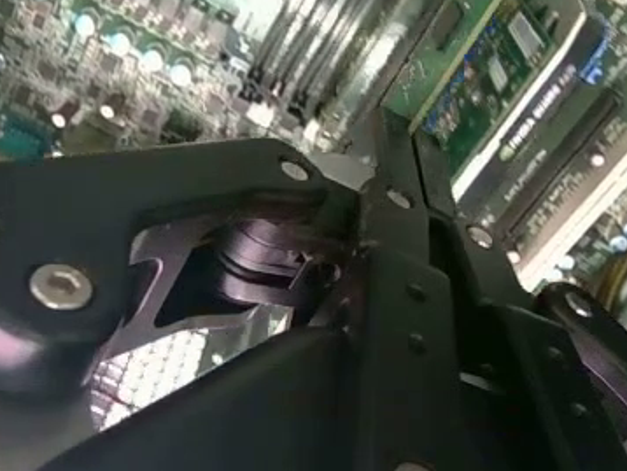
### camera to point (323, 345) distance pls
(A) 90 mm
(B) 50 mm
A

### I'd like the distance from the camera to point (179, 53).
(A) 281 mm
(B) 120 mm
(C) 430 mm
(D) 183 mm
A

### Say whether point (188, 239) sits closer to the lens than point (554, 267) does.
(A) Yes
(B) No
A

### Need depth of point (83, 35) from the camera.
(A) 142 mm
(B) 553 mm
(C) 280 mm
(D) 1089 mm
C

